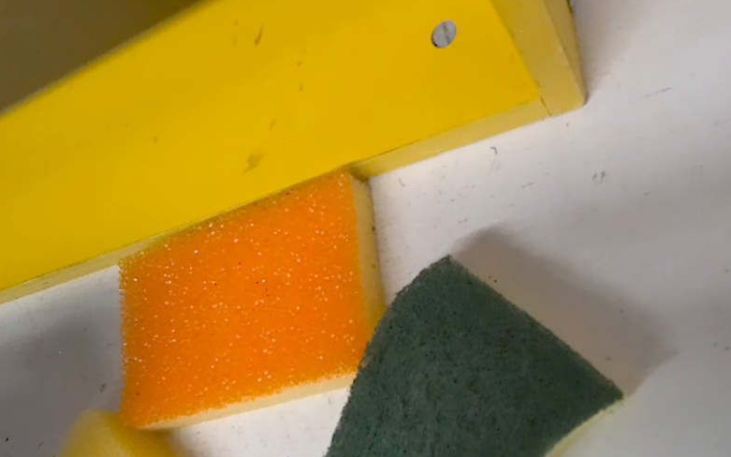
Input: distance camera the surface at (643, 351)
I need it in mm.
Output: Approximately 179 millimeters
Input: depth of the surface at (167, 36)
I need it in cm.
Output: Approximately 31.8 centimeters
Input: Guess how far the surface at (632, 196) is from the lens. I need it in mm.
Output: Approximately 194 millimeters
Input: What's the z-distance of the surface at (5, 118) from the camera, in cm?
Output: Approximately 37.4 centimeters
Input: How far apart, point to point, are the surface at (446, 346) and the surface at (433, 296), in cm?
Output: Approximately 1.6 centimeters
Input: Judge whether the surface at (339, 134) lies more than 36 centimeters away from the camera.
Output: No
